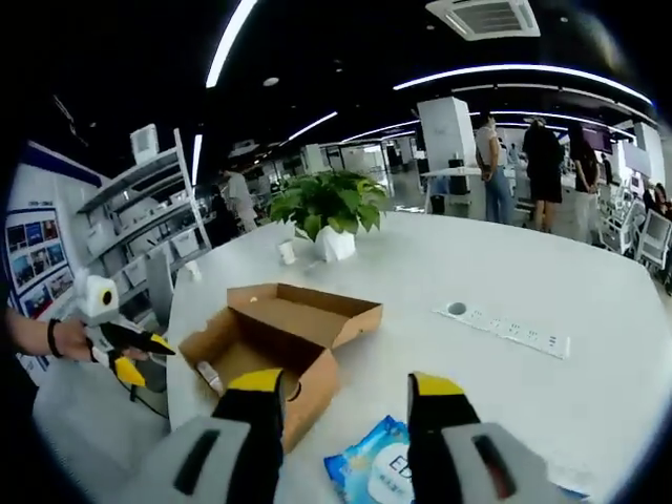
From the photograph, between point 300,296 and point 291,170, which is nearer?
point 300,296

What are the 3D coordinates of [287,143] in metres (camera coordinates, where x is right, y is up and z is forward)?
(-1.682, 3.670, 5.455)

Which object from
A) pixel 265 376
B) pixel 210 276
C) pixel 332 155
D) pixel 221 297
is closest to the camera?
pixel 265 376

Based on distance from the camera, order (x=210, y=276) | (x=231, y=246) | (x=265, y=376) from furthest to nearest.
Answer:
(x=231, y=246)
(x=210, y=276)
(x=265, y=376)

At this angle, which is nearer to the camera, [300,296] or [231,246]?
[300,296]

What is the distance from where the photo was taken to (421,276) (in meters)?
0.545

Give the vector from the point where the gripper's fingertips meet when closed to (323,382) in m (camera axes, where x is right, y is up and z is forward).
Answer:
(-0.040, -0.094, 0.141)

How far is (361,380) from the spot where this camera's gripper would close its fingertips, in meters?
0.224

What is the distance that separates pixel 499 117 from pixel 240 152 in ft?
23.308

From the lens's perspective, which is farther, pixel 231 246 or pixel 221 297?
pixel 231 246

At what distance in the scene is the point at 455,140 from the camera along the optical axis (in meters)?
4.081

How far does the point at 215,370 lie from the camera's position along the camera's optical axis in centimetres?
37.6

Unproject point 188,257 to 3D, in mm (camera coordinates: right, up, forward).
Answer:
(-1570, 130, 1808)

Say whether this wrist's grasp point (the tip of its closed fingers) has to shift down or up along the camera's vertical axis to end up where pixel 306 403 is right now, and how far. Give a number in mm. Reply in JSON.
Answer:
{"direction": "down", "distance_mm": 112}

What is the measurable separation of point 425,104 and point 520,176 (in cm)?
363.3

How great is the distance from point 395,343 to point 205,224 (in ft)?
9.034

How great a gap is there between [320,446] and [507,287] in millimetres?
491

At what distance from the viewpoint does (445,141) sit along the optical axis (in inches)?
167.19

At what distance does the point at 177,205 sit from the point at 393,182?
5336 mm

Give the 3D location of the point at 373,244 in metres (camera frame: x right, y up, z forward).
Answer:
(0.102, 0.098, 0.810)

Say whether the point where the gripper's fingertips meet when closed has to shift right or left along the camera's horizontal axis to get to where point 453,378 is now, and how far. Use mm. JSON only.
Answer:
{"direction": "right", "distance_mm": 149}

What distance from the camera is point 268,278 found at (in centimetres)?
74.3

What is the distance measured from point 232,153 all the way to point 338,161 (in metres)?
3.068

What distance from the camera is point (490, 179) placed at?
6.628 ft

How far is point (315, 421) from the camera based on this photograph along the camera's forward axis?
25.8cm

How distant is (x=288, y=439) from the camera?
0.211 meters

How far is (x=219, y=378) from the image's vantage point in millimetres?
354
